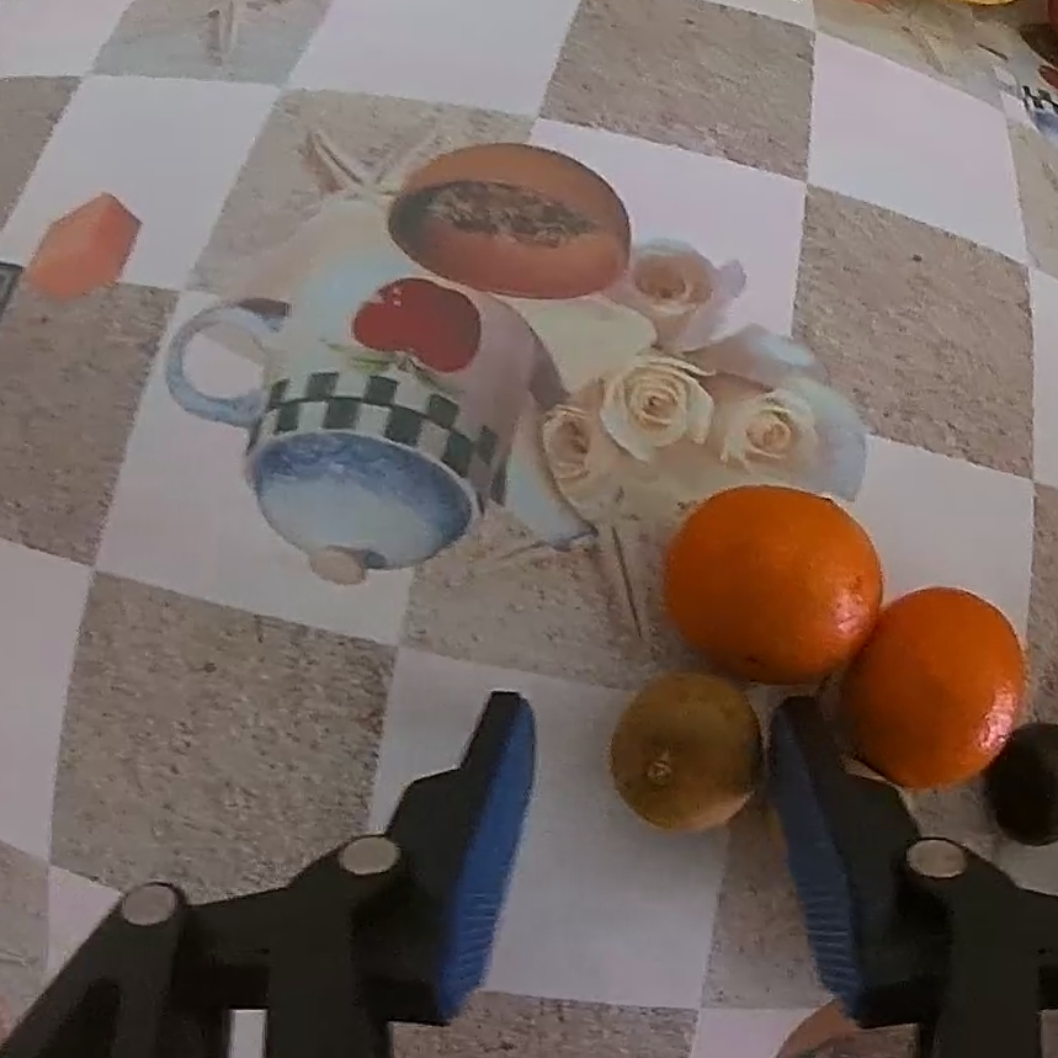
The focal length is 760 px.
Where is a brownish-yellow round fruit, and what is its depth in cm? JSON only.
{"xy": [689, 734], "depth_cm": 11.4}
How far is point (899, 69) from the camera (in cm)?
18.7
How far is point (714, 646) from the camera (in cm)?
12.1
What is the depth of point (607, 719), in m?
0.133
